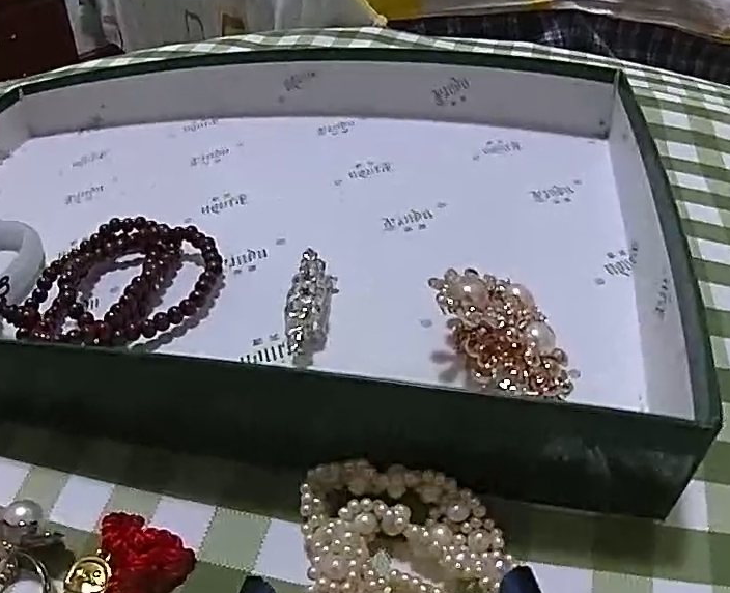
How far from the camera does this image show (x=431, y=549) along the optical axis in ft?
0.394

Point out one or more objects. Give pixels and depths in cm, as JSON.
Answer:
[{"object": "tray", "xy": [675, 306], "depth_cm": 14.9}, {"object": "gold brooch", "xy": [504, 337], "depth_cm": 16.1}]

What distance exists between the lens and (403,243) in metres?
0.215

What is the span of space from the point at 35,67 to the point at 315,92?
6.667ft

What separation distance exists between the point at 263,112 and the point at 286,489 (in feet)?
0.737

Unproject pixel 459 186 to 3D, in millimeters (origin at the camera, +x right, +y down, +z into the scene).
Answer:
(36, -44, 245)

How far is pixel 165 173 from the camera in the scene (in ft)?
0.902

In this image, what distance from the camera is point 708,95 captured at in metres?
0.407

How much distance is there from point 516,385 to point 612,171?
5.60 inches

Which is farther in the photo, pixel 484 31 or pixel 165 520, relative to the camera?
pixel 484 31

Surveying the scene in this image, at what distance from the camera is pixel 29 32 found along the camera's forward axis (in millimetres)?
1785

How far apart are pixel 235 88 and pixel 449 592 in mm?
269

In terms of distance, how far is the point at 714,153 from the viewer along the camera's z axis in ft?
0.909

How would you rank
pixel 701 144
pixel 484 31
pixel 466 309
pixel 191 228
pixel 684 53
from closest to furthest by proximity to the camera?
pixel 466 309
pixel 191 228
pixel 701 144
pixel 484 31
pixel 684 53

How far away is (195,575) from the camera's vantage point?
0.126 m

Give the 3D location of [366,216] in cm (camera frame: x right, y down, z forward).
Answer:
(0.0, -2.9, 23.1)

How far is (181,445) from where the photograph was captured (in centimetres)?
15.0

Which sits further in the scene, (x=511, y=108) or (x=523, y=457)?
(x=511, y=108)
